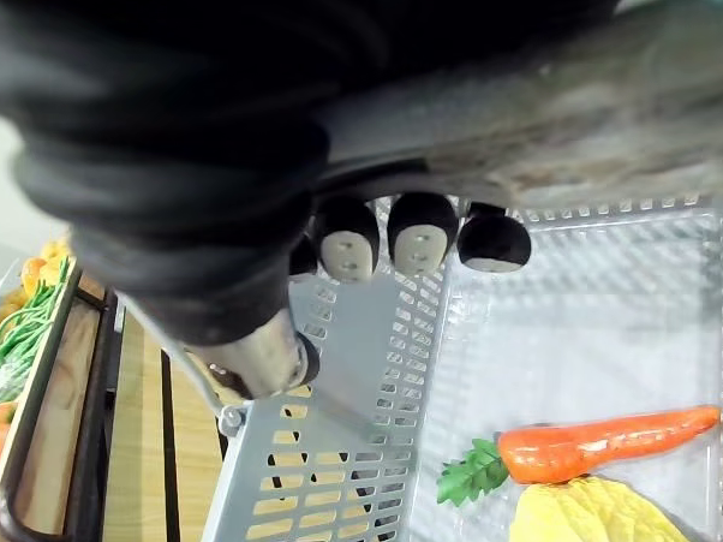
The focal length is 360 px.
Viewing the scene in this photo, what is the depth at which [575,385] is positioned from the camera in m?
0.270

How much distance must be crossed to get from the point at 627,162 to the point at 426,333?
26.6 cm

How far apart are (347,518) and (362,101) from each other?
26.5cm

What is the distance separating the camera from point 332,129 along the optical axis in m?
0.067

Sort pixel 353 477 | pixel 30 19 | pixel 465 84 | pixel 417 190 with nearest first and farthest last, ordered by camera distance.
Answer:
pixel 30 19
pixel 465 84
pixel 417 190
pixel 353 477

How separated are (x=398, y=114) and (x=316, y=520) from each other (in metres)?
0.241

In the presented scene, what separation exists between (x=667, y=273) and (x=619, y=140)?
0.262m

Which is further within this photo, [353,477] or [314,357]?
[353,477]

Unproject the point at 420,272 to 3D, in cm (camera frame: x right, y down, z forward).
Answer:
(1.8, 0.0, 11.4)

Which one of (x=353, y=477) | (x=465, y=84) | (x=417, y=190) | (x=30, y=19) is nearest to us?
(x=30, y=19)

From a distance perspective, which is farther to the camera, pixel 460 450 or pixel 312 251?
pixel 460 450

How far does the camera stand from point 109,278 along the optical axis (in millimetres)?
62

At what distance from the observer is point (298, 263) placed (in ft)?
0.373

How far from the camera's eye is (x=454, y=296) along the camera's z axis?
1.145ft

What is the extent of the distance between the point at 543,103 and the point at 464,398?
11.09 inches

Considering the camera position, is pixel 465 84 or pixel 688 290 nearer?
pixel 465 84

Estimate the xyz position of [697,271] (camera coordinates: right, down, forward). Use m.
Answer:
(0.231, 0.000, 0.258)

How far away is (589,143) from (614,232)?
0.273 m

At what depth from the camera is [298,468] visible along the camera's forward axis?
207 mm

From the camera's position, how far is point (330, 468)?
0.231 m

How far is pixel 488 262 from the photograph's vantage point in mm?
114

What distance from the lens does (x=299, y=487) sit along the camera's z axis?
20.8cm

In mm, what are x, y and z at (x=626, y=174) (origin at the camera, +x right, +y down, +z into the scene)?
(54, -20, 78)
